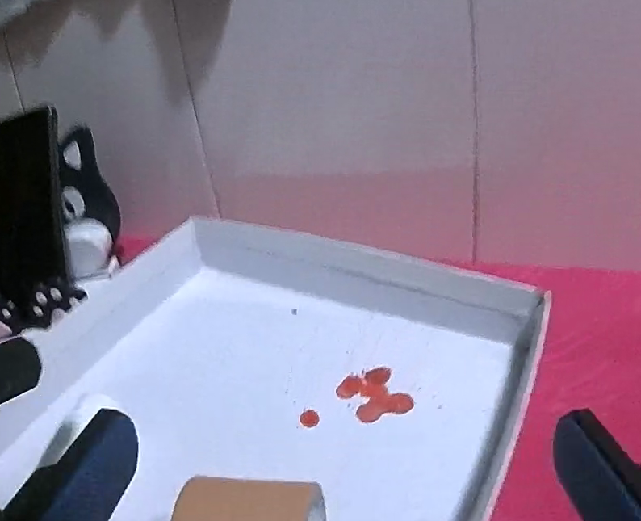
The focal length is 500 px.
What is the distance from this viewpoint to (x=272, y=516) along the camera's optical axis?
0.153 meters

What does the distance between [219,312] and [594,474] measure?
275 millimetres

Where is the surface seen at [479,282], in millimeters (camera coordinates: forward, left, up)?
(261, -86, -12)

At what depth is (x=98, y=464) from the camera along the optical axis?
0.089m

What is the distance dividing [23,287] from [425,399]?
28.3cm

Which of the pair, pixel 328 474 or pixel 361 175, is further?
pixel 361 175

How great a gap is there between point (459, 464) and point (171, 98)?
0.308 meters

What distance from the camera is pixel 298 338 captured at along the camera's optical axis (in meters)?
0.298

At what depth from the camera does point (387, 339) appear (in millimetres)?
286

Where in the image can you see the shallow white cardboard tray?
[521,360]

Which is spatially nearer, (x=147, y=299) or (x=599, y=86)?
(x=599, y=86)

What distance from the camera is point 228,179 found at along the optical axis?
1.212ft

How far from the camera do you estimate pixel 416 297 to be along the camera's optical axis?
287mm

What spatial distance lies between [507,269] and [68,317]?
29.1cm

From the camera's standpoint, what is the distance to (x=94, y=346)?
29.6cm

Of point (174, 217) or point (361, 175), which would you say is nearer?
point (361, 175)

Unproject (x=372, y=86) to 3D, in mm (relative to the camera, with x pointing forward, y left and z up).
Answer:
(297, -32, 110)

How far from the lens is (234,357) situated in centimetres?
29.1
